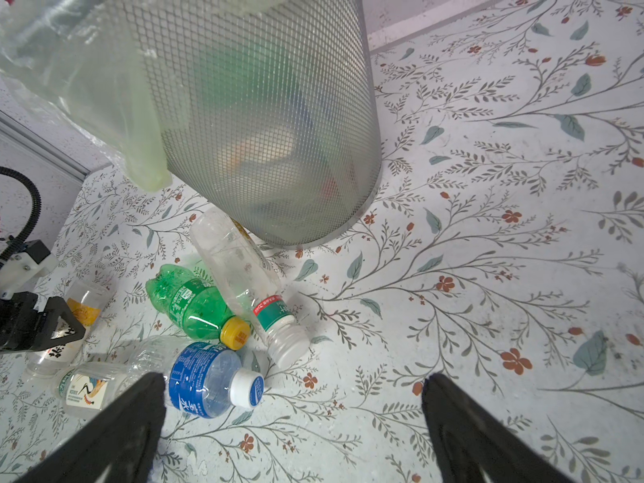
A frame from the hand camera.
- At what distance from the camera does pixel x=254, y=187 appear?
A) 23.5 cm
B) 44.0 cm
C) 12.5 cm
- A) 23.5 cm
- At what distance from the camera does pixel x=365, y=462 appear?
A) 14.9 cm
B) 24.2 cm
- B) 24.2 cm
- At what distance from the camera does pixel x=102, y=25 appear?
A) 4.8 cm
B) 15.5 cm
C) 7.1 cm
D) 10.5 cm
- D) 10.5 cm
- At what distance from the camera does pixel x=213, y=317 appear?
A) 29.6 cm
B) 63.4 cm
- A) 29.6 cm
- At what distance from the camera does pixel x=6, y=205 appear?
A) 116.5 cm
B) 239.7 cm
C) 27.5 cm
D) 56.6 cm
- D) 56.6 cm
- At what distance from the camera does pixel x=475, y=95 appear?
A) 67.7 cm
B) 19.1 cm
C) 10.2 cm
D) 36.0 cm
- D) 36.0 cm
